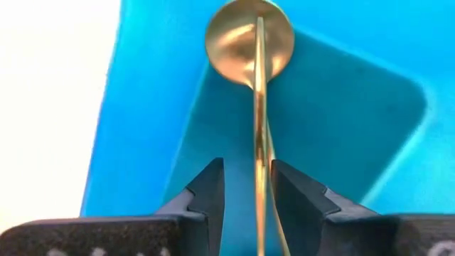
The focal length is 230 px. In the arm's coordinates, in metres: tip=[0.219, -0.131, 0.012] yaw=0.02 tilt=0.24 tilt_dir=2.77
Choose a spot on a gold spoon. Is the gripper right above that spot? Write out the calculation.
Gold spoon: pixel (250, 32)
Going straight down, the gripper lands at: (256, 159)
Offset right in the image ~ -0.005 m
Offset up in the image ~ 0.061 m
Image right, in the arm's axes = (cos(yaw), sin(yaw)) = (cos(0.02), sin(0.02)) = (1.000, 0.020)
Image up, in the arm's axes = (-sin(yaw), cos(yaw)) = (-0.020, 1.000)
Move = offset right * image right + offset up * image up = -0.005 * (1.000, 0.020) + 0.061 * (-0.020, 1.000) = (-0.006, 0.061) m
New position = tip + move = (0.219, -0.131) + (-0.006, 0.061) = (0.213, -0.070) m
Length of the move = sqrt((-0.006)**2 + 0.061**2) = 0.061 m
Lined up (within 0.02 m)? 0.061 >= 0.02, so no
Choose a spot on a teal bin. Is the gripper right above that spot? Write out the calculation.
Teal bin: pixel (362, 89)
Going straight down, the gripper lands at: (256, 159)
Offset right in the image ~ 0.048 m
Offset up in the image ~ 0.036 m
Image right, in the arm's axes = (cos(yaw), sin(yaw)) = (cos(0.02), sin(0.02)) = (1.000, 0.020)
Image up, in the arm's axes = (-sin(yaw), cos(yaw)) = (-0.020, 1.000)
Move = offset right * image right + offset up * image up = 0.048 * (1.000, 0.020) + 0.036 * (-0.020, 1.000) = (0.047, 0.037) m
New position = tip + move = (0.219, -0.131) + (0.047, 0.037) = (0.266, -0.094) m
Length of the move = sqrt(0.047**2 + 0.037**2) = 0.060 m
Lined up (within 0.02 m)? 0.060 >= 0.02, so no
